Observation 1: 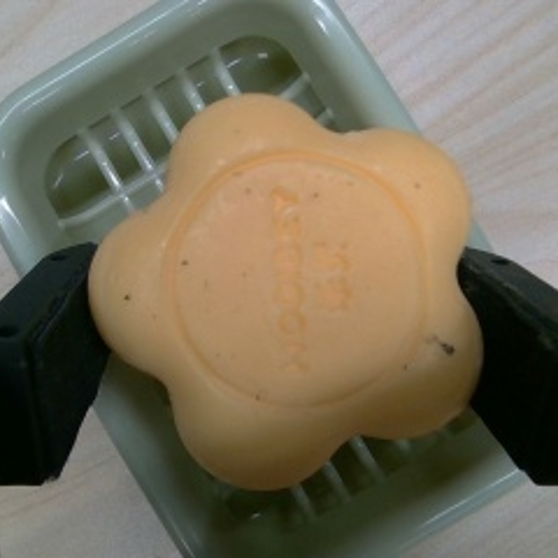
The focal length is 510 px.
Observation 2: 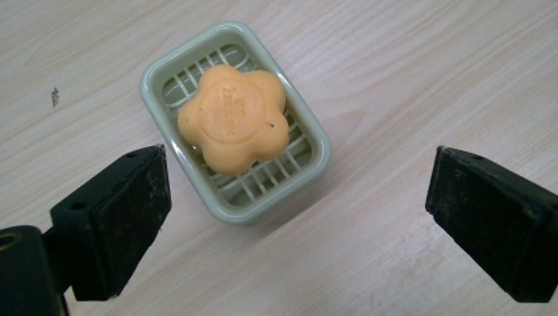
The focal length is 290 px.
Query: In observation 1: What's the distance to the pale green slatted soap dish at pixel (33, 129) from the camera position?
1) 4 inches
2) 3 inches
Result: 1
